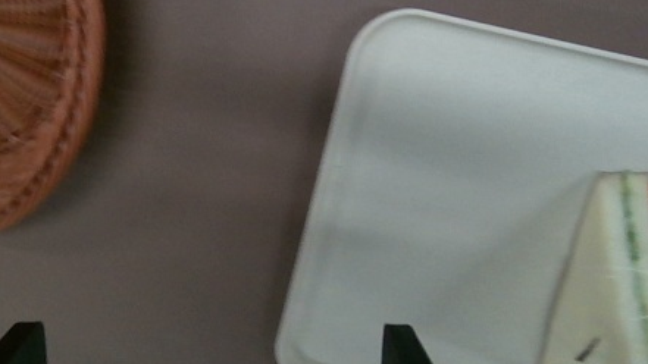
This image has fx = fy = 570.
Left or right of the gripper: the tray near (450, 170)?
=> right
In the wrist cam view, is the tray near (450, 170) up or down from where the gripper points, and by how much (mm)?
=> 8 millimetres up
how far ahead along the gripper direction is the tray near (450, 170)
[mm]
=> 184 millimetres
